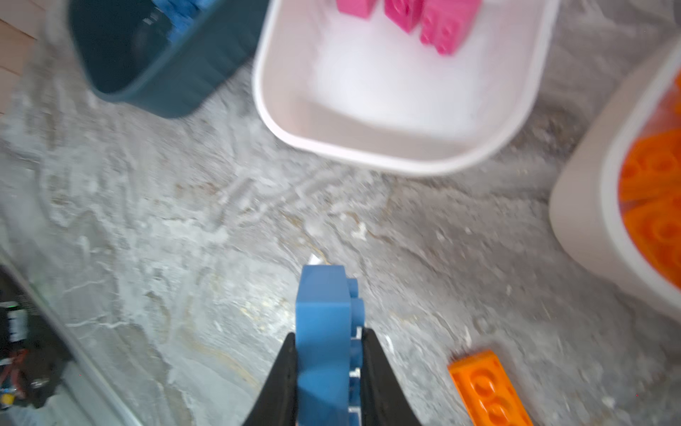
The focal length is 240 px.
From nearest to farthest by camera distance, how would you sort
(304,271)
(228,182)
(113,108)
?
(304,271) → (228,182) → (113,108)

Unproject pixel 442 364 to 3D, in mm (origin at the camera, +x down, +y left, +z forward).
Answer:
(105, -85, 171)

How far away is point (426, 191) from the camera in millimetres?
185

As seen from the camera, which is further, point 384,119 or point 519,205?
point 384,119

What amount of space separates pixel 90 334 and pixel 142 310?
8.4 centimetres

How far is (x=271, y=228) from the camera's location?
8.69 inches

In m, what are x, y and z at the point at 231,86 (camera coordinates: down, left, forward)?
(-0.121, 0.098, 0.252)

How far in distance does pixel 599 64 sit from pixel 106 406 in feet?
1.711

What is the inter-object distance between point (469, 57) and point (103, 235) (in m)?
0.414

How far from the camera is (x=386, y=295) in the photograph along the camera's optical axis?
0.186 meters

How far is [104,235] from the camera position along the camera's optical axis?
284mm

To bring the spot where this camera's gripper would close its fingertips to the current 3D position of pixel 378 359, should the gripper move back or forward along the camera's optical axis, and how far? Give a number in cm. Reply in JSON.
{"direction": "back", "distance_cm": 2.0}

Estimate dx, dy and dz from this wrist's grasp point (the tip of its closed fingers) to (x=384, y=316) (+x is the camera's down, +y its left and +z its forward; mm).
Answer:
(29, -48, 91)

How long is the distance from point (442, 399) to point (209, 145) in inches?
11.51

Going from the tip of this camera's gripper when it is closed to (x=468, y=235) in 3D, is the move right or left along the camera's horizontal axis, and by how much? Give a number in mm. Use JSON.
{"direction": "right", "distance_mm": 107}

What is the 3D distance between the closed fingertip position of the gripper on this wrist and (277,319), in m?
0.129

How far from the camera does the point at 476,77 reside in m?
0.179

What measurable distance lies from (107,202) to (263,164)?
21.4cm

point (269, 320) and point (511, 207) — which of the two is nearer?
point (511, 207)

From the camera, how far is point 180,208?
10.02 inches

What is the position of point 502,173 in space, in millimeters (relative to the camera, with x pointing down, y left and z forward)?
(-23, -129, 172)

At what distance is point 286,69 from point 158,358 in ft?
0.948

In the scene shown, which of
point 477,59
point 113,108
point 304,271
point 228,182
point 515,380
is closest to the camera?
point 304,271

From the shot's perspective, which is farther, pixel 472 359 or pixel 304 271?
pixel 472 359

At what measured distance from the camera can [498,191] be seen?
17.1 cm

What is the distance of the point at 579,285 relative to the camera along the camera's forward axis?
15.5 centimetres

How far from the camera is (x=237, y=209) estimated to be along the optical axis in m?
0.234
